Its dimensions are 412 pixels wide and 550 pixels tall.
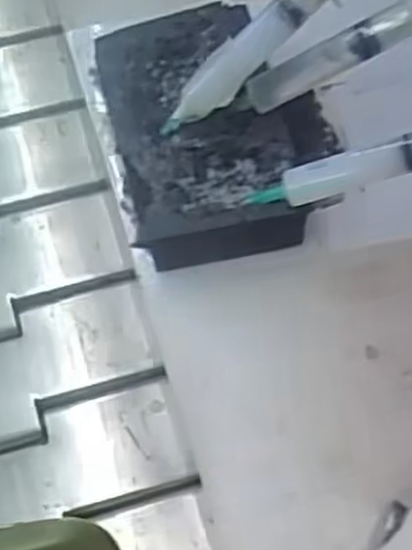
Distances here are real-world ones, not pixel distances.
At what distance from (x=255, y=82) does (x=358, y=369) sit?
0.145 m

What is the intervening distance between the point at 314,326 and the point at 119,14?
9.98 inches

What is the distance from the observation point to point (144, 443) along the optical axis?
38.7cm

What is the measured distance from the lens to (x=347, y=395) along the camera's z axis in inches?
13.52

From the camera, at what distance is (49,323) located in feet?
1.389

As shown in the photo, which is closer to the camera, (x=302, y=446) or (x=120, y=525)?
(x=302, y=446)

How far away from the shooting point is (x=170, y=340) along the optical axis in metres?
0.356

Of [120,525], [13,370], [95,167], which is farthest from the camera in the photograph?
[95,167]

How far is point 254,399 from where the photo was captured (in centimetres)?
34.5

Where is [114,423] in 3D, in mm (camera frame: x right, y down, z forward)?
(-49, 80, 392)

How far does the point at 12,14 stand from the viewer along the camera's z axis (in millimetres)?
532

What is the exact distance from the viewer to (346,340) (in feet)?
1.168

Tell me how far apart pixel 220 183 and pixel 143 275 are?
0.058 meters

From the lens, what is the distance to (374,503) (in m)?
0.316

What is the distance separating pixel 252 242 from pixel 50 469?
0.158 meters

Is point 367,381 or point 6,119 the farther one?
point 6,119

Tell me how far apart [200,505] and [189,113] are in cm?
19.4

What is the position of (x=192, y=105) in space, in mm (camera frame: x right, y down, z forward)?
(-6, -79, 366)

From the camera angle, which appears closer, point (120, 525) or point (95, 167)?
point (120, 525)

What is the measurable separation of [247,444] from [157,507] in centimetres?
6.9

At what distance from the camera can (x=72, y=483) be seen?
378 mm

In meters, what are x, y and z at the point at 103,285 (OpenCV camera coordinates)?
(-0.059, 0.007, 0.436)

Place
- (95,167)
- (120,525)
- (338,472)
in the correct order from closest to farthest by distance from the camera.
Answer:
(338,472)
(120,525)
(95,167)
